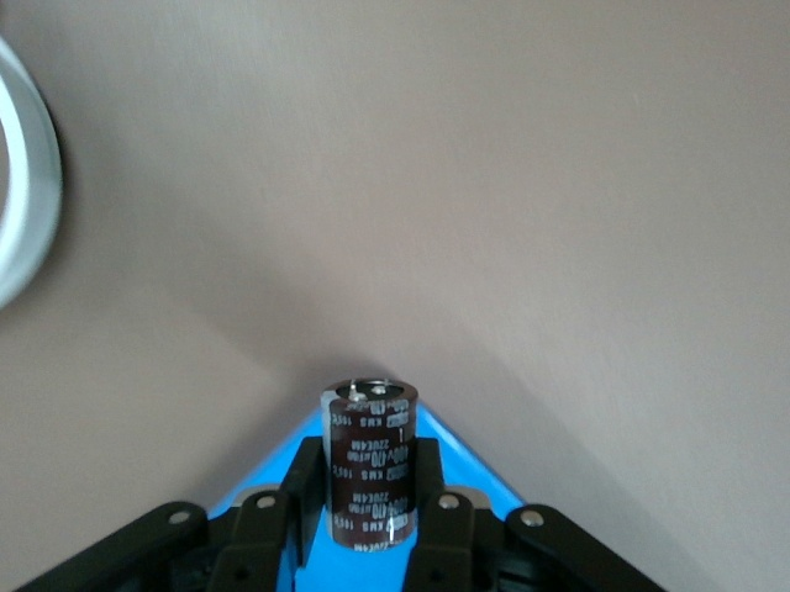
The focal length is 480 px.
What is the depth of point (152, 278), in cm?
24.1
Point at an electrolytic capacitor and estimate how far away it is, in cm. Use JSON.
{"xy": [368, 460], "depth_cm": 13.9}
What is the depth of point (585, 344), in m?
0.259
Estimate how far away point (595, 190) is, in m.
0.247
